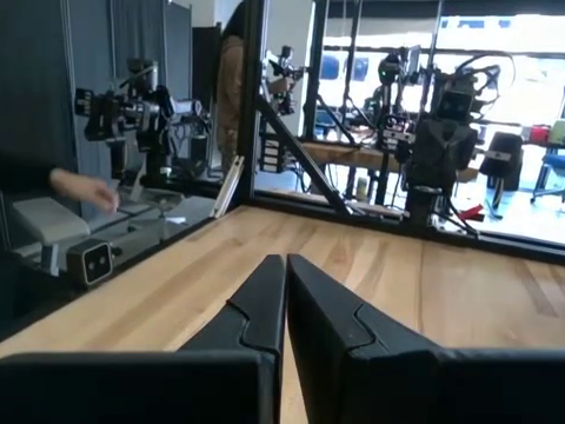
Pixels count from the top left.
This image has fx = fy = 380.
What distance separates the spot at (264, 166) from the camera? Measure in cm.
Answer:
About 85.3 centimeters
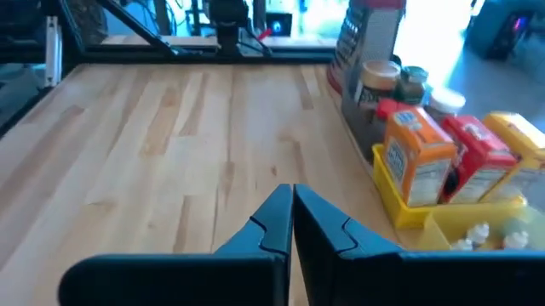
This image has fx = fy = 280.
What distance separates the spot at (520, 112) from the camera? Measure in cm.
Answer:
About 215.1 centimeters
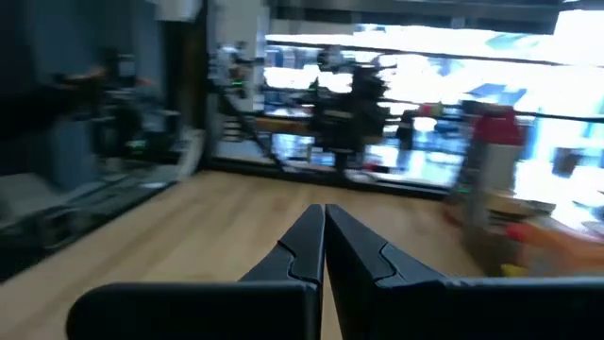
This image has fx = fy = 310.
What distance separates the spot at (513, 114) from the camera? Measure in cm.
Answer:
About 54.1 centimeters
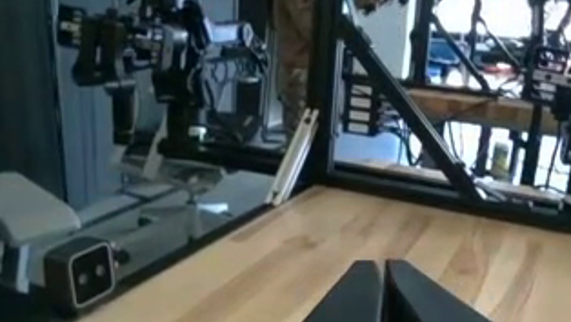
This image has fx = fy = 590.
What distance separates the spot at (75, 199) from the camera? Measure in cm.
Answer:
About 292.5 centimeters
